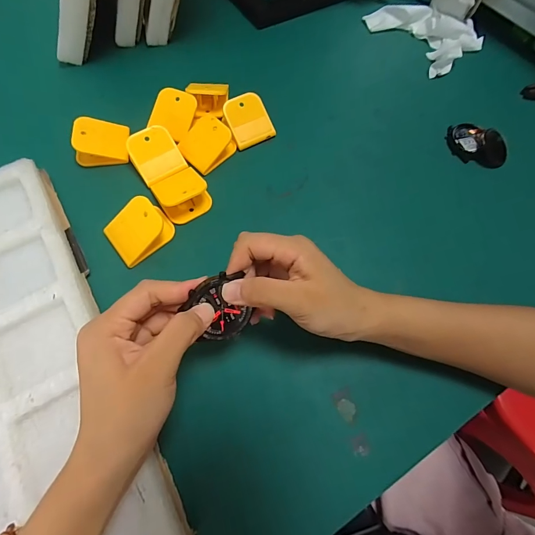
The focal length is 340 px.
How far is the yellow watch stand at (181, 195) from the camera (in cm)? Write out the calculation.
Edge pixels: (160, 207), (206, 183)
Actual span ≈ 5.2 cm
Apparent span = √((206 − 160)² + (207 − 183)²) = 52 px
Distance = focal length × actual span ÷ apparent span = 340 × 5.2 ÷ 52 = 34.0 cm
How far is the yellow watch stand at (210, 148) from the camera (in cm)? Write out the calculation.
Edge pixels: (186, 160), (227, 126)
Actual span ≈ 5.9 cm
Apparent span = √((227 − 186)² + (160 − 126)²) = 53 px
Distance = focal length × actual span ÷ apparent span = 340 × 5.9 ÷ 53 = 37.8 cm
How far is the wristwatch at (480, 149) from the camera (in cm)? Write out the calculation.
Edge pixels: (445, 138), (507, 152)
Actual span ≈ 7.4 cm
Apparent span = √((507 − 445)² + (152 − 138)²) = 64 px
Distance = focal length × actual span ÷ apparent span = 340 × 7.4 ÷ 64 = 39.3 cm
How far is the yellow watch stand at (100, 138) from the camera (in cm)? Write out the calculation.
Edge pixels: (70, 137), (128, 137)
Actual span ≈ 6.3 cm
Apparent span = 128 − 70 = 58 px
Distance = focal length × actual span ÷ apparent span = 340 × 6.3 ÷ 58 = 36.9 cm
